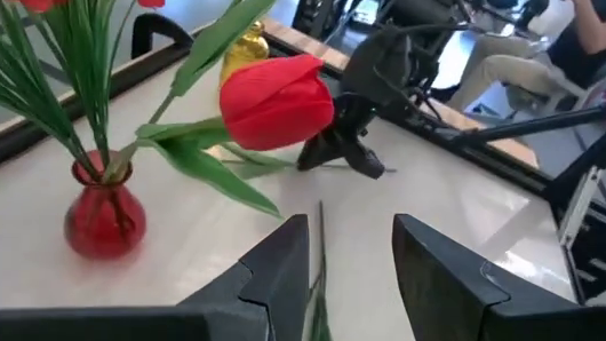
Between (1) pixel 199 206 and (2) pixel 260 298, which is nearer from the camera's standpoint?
(2) pixel 260 298

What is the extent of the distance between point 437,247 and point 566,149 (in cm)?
385.7

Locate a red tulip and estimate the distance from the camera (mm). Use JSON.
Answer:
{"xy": [279, 103], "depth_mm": 136}

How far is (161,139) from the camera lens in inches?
8.04

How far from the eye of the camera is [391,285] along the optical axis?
1.480ft

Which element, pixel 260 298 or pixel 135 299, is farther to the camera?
pixel 135 299

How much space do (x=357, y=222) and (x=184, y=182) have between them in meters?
0.231

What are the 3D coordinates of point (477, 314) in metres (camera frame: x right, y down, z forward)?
(0.029, 0.023, 0.059)

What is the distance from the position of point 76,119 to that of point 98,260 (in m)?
0.205

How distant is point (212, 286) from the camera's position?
6.7cm

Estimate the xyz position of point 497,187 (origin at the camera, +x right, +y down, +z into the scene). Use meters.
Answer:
(0.374, 0.032, 0.693)

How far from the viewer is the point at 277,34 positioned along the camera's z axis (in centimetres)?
81.4

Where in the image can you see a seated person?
[588,16]

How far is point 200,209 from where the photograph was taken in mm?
437

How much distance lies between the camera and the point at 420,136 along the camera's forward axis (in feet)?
2.382

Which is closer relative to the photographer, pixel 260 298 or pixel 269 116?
pixel 260 298

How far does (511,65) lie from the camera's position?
89.92 inches

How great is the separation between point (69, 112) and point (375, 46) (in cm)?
37.3

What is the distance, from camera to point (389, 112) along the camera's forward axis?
72.3 centimetres
